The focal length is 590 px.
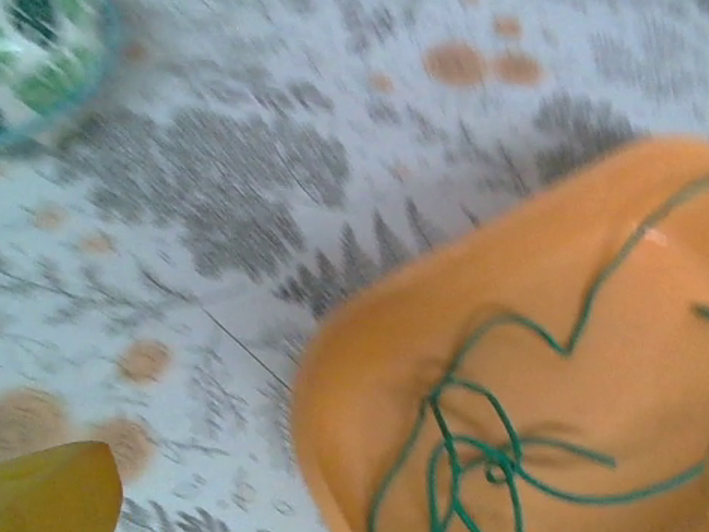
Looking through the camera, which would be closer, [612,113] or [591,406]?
[591,406]

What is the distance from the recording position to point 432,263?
0.221 m

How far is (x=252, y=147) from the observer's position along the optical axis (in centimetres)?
32.4

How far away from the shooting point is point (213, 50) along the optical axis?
0.356 m

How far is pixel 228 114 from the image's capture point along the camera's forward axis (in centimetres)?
33.4

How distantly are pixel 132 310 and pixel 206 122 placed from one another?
0.116 meters

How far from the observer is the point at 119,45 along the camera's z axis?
1.158 feet

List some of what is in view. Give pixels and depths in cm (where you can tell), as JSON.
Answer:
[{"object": "orange tray", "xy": [348, 402], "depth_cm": 25.4}, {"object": "green cable", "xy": [490, 462]}, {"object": "flowered table", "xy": [213, 192], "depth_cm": 30.9}]

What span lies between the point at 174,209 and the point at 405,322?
0.137 metres

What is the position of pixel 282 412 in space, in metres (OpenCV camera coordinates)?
(-0.031, 0.064, 0.259)

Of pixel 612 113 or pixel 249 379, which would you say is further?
pixel 612 113

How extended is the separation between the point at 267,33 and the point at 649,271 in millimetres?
266

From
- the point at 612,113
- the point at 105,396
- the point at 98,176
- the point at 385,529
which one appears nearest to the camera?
the point at 385,529

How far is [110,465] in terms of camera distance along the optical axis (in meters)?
0.098

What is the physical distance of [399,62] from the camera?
36.1 centimetres

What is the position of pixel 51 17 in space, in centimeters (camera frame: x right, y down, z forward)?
(-16.0, -13.2, 31.5)

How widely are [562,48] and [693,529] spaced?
0.960ft

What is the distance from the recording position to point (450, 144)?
33.3 centimetres
